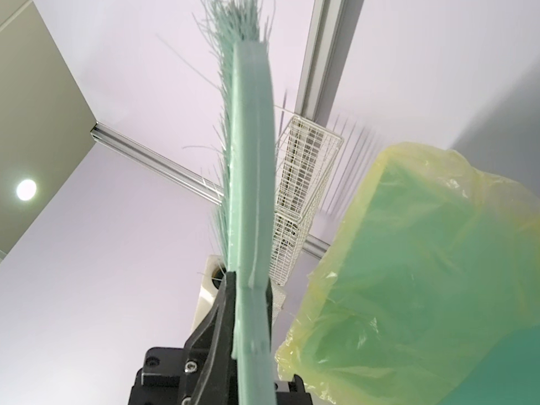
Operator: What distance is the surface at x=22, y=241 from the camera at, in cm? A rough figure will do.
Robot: 87
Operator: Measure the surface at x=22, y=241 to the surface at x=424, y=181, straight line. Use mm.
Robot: 915
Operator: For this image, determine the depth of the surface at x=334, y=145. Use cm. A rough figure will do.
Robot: 59
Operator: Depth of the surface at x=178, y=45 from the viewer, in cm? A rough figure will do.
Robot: 62
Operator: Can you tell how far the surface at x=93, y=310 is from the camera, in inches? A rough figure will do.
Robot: 32
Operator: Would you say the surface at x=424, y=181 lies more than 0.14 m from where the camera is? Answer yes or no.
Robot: yes
